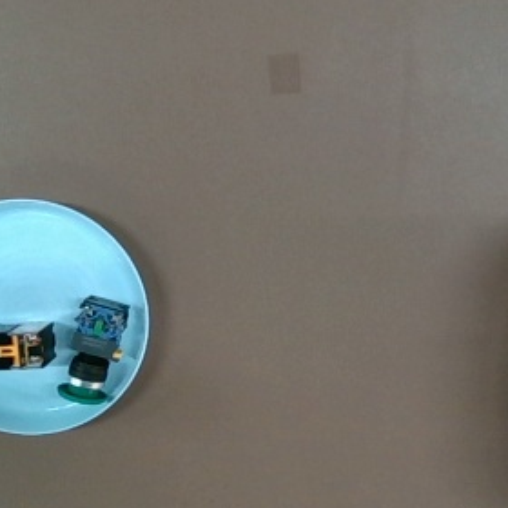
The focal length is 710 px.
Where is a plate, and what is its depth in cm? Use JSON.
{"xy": [9, 262], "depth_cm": 54.7}
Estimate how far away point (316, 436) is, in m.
0.579
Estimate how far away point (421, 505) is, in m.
0.591
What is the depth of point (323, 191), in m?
0.552
